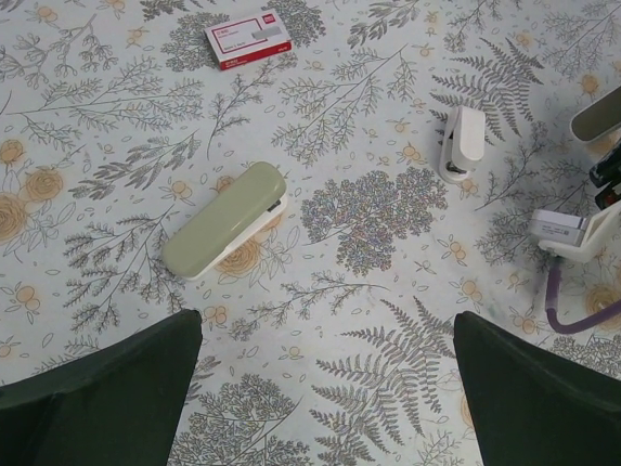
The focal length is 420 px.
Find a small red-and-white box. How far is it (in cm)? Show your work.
Pixel: (244, 40)
Endpoints: (214, 49), (285, 27)
Size in the image = √((285 − 214)² + (49 − 27)²) = 74 px
True size ≈ 6.8 cm
Distance = focal length × true size ÷ size in the image = 420 × 6.8 ÷ 74 = 38.6 cm
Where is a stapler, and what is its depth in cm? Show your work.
Pixel: (254, 201)
Endpoints: (171, 270), (282, 176)
Size in the image = √((282 − 171)² + (270 − 176)²) = 145 px
True size ≈ 10.3 cm
Distance = focal length × true size ÷ size in the image = 420 × 10.3 ÷ 145 = 29.8 cm
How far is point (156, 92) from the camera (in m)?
0.36
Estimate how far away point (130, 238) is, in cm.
33.2
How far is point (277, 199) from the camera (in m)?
0.31
